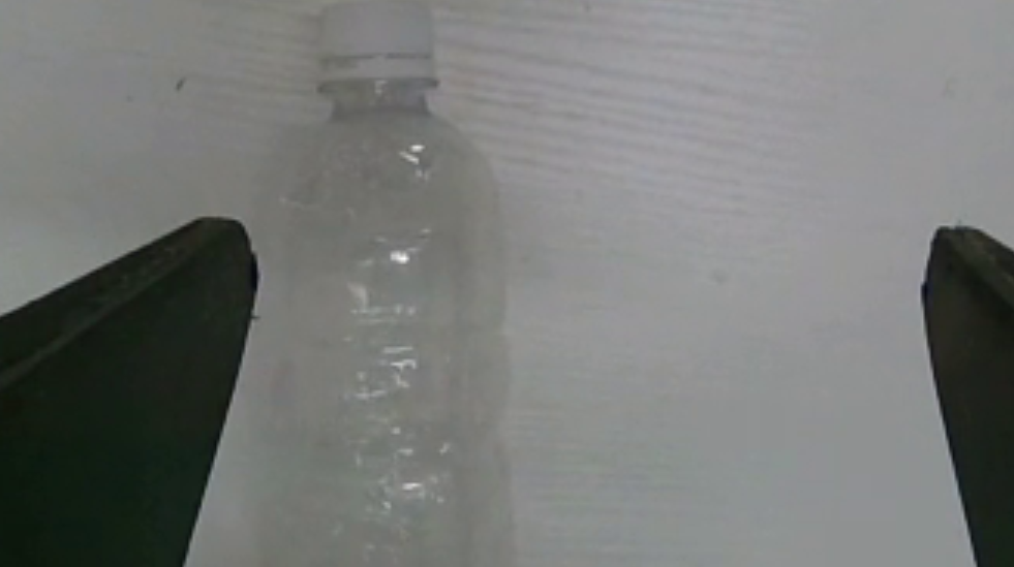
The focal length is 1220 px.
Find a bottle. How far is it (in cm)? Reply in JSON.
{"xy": [389, 472], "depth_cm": 35.7}
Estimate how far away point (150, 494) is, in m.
0.121
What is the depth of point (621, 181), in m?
0.375
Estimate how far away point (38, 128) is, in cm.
34.1
